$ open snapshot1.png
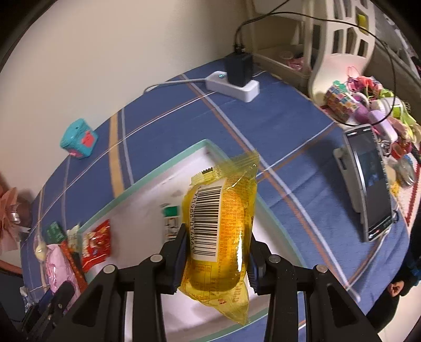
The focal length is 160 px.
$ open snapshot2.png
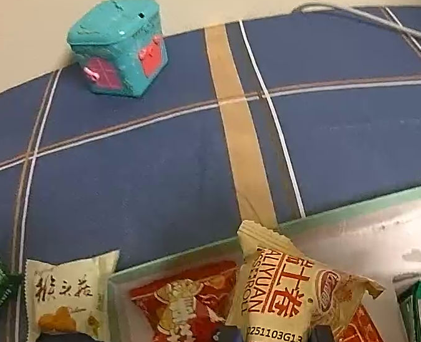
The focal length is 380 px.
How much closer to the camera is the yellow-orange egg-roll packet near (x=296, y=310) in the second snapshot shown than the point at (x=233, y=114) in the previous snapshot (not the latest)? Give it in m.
0.16

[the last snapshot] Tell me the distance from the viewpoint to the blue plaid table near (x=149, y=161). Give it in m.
0.33

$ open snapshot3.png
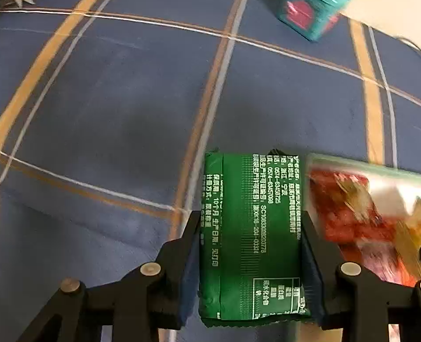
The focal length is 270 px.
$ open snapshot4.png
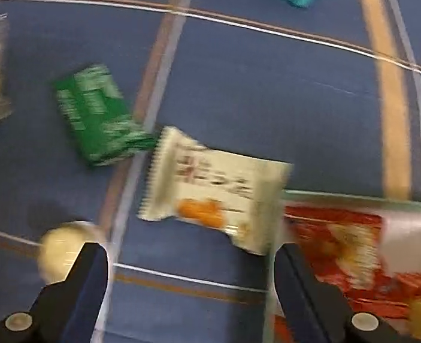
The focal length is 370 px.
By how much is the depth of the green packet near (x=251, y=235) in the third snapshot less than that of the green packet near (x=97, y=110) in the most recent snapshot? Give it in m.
0.14

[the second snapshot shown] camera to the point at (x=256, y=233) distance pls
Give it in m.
0.16

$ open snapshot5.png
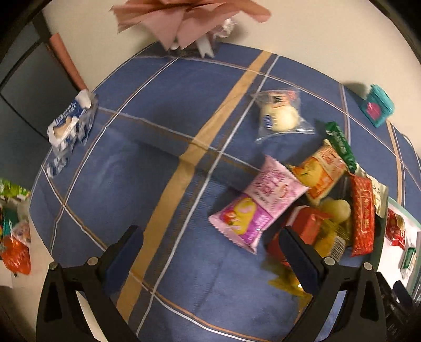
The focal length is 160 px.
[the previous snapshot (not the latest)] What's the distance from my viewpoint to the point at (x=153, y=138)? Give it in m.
0.25

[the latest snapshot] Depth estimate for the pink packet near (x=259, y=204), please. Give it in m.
0.16

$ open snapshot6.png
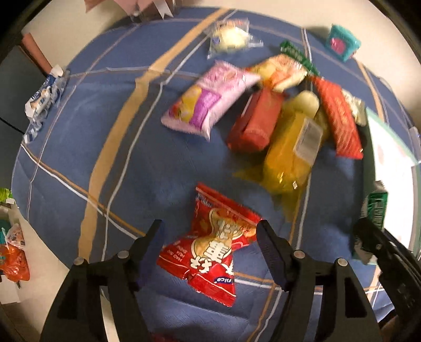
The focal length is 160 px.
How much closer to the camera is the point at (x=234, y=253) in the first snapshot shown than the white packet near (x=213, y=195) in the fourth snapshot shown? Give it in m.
0.15

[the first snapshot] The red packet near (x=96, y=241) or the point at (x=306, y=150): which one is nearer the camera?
red packet near (x=96, y=241)

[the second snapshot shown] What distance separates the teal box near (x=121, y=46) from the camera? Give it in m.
0.34

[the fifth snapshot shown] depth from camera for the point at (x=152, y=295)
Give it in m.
0.16

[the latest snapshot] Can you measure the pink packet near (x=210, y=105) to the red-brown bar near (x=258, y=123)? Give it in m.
0.05

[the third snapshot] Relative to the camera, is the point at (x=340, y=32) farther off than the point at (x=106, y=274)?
yes

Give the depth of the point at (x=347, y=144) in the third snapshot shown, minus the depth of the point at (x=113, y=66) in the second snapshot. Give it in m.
-0.08

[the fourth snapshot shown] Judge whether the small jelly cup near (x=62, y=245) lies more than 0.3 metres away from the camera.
no

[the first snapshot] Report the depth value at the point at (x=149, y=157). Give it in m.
0.27

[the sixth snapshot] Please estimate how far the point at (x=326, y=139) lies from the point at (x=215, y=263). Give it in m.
0.17

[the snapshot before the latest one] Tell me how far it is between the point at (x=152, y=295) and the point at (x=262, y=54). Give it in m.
0.55

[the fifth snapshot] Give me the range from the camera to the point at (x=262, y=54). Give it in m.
0.32

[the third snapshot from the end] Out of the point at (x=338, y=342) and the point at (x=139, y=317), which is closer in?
point at (x=338, y=342)

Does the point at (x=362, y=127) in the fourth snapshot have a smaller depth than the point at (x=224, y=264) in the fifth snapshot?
no

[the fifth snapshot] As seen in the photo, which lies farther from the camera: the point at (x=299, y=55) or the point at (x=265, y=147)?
point at (x=299, y=55)

